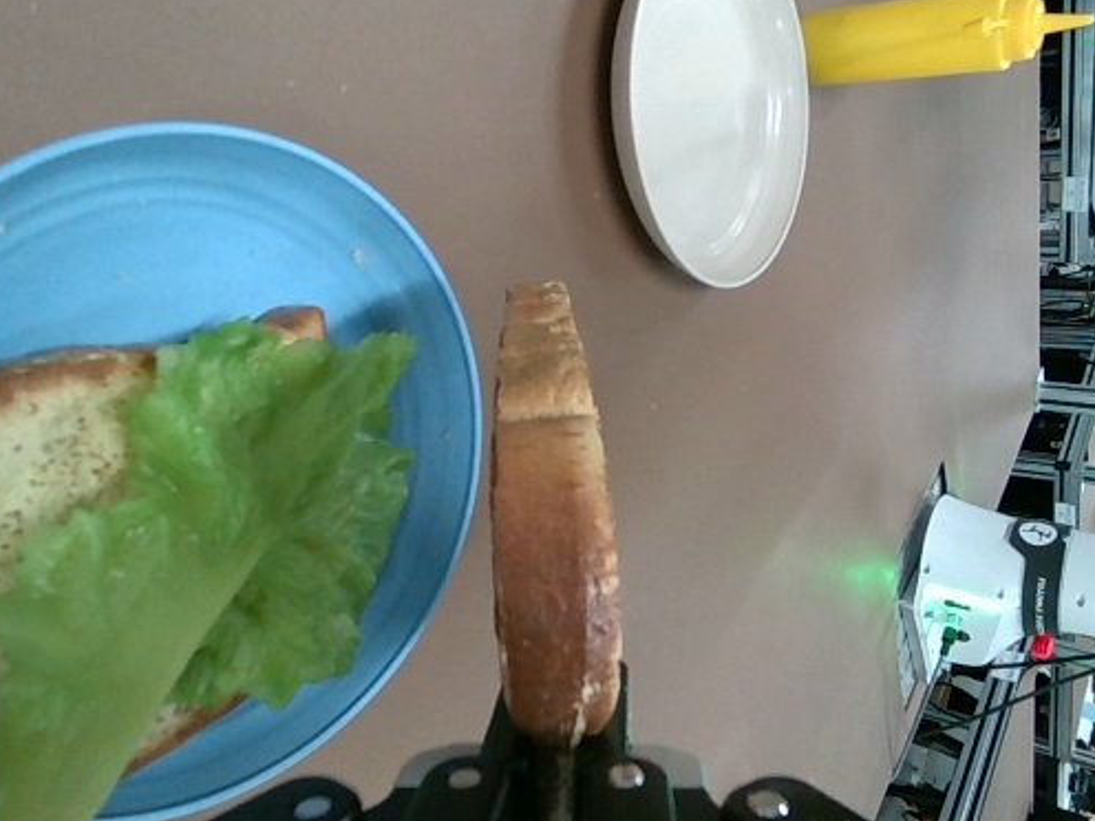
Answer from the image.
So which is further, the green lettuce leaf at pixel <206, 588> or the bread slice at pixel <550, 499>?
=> The green lettuce leaf
